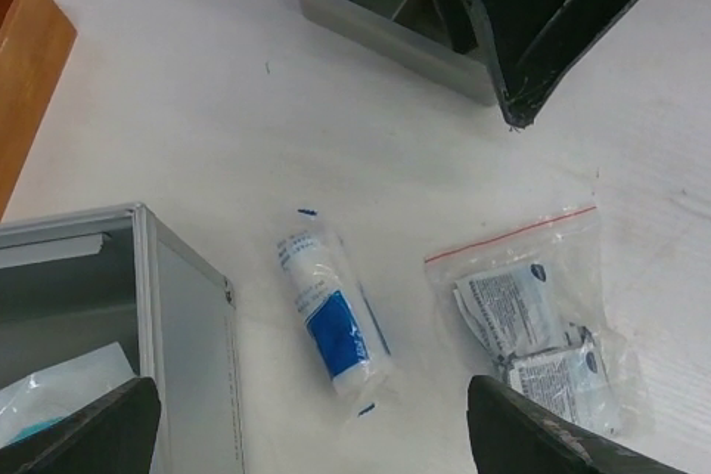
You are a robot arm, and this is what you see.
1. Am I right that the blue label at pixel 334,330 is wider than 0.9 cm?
yes
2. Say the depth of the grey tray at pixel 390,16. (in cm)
~31.2 cm
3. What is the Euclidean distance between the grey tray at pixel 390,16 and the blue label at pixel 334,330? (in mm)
~176 mm
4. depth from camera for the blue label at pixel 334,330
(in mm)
~279 mm
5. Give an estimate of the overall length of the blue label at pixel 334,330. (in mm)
~33 mm
